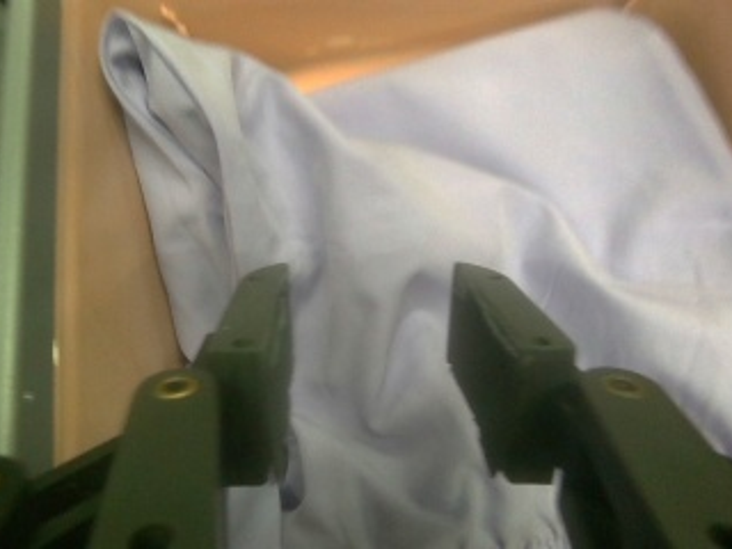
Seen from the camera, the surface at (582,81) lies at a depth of 17 cm.
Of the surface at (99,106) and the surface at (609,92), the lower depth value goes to the surface at (99,106).
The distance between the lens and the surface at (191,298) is 11 cm.
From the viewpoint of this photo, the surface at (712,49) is 16 cm away.
